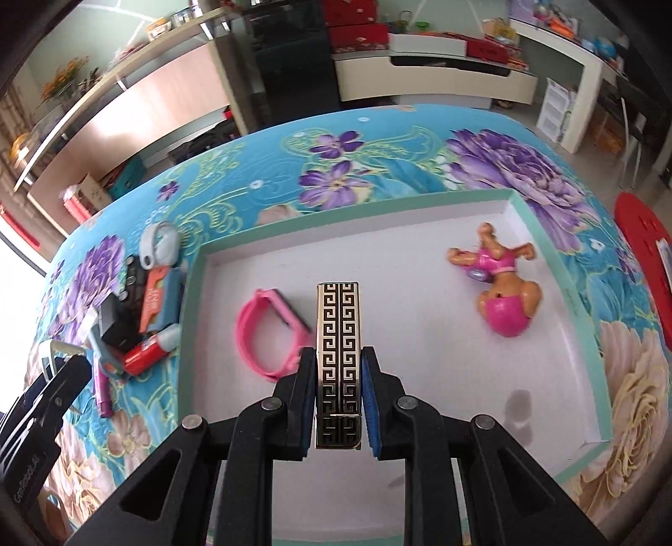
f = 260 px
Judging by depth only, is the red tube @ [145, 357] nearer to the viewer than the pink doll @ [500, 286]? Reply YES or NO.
NO.
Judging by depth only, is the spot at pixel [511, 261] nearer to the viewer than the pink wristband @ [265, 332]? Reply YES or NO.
YES.
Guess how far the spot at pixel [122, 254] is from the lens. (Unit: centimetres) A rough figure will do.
Approximately 26 centimetres.
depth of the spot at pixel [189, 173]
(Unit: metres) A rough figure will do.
Approximately 0.31 metres.
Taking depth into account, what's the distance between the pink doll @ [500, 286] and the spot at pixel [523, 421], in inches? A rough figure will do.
Approximately 4 inches.
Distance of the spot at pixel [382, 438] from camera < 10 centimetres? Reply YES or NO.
YES.
